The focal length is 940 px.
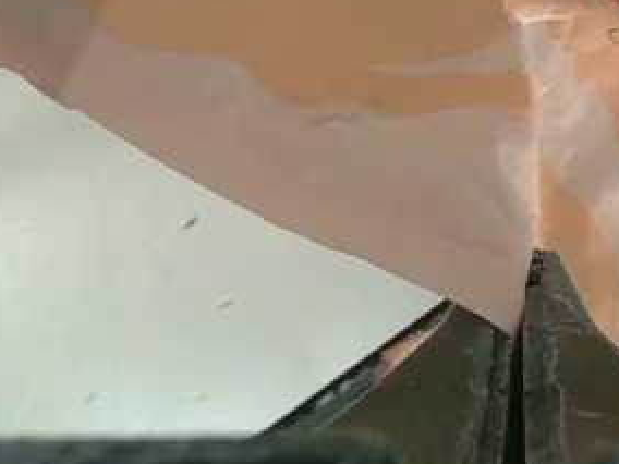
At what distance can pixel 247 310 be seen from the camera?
40.1 centimetres

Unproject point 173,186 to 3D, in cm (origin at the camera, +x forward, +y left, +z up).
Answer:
(35.1, 4.6, 1.7)

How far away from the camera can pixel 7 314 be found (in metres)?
0.314

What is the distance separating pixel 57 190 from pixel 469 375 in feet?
0.793

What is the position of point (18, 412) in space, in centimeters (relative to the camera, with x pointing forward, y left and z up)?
(32.7, 8.8, -5.6)

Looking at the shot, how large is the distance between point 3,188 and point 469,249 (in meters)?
0.205

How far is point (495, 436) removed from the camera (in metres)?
0.078

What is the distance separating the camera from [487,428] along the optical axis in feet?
0.261

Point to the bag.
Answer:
(474,62)

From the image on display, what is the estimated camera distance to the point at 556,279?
121 mm

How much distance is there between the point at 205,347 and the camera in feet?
1.268

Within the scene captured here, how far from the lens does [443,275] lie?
126 millimetres

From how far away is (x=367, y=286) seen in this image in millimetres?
466
